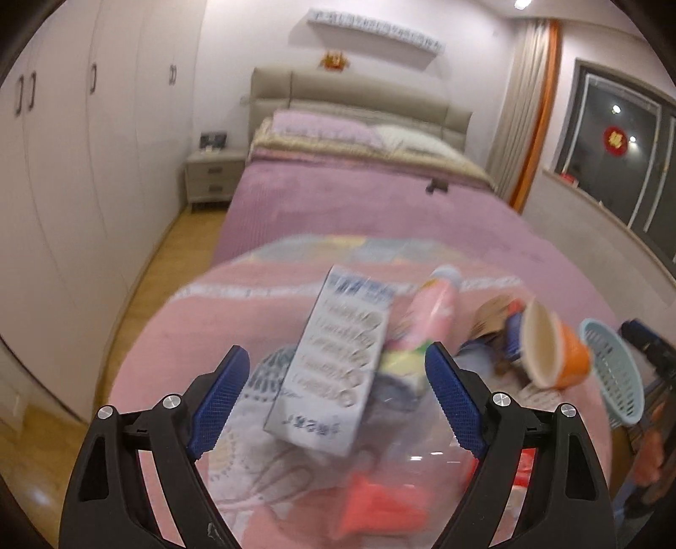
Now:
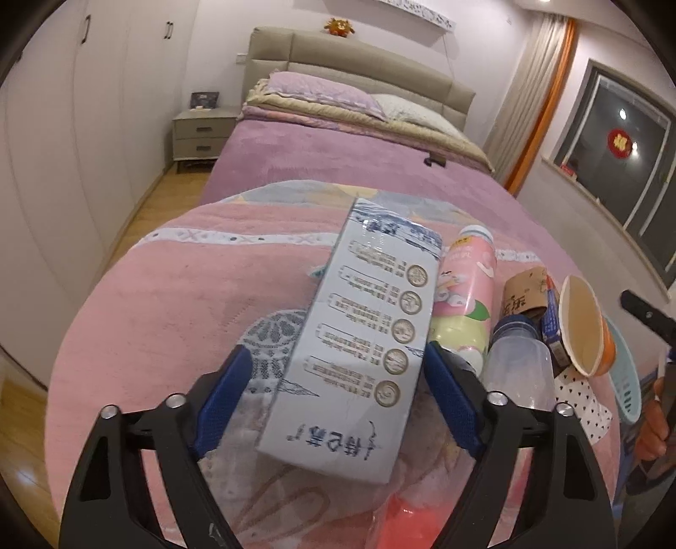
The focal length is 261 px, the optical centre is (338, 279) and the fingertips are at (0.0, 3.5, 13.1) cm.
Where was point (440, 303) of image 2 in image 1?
[396, 339]
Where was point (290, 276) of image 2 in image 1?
[290, 320]
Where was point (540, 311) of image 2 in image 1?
[494, 335]
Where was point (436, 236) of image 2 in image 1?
[389, 290]
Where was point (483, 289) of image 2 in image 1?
[437, 325]
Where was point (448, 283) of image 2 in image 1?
[408, 322]
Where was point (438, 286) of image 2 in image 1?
[397, 326]
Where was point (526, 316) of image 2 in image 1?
[484, 339]
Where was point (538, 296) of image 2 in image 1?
[494, 322]
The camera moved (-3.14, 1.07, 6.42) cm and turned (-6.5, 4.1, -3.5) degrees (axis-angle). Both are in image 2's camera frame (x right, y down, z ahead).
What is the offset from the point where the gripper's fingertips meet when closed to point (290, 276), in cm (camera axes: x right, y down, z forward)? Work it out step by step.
Match in image 1: (290, 320)
Lens distortion: small
Without the rotation = (290, 320) rotated by (6.5, -4.1, 3.5) degrees = (269, 287)
Parallax in x = 269 − 290 = -21 px
Pixels from centre = 269 − 338 = -69 px
Depth = (focal length × move right − pixels from centre × move ahead) / parallax = (261 × (-3.14) − (-69) × 6.42) / (-21) = (-819.54 − (-442.98)) / (-21) = -376.56 / (-21) = 17.9 cm
Right of the camera = (x − centre x) × depth / focal length = (290 − 338) × 17.9 / 261 = -3.3 cm
Down from the camera = (y − centre y) × depth / focal length = (276 − 279) × 17.9 / 261 = -0.2 cm
Offset = (right, down, depth) − fingertips = (-3.3, -0.2, 17.9) − (0.0, 3.5, 13.1) = (-3.3, -3.7, 4.8) cm
If I closed now, would that point be between the fingertips? no
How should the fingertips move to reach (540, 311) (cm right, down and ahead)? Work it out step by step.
Match in image 1: (494, 335)
Lens distortion: too large to triangulate
Depth by eye ≈ 16.4 cm
Right of the camera ≈ 16.4 cm
Down from the camera ≈ 2.5 cm
Offset = (right, down, depth) − fingertips = (16.4, 2.5, 16.4) − (0.0, 3.5, 13.1) = (16.4, -1.0, 3.3) cm
If I closed now, would that point be between the fingertips? no
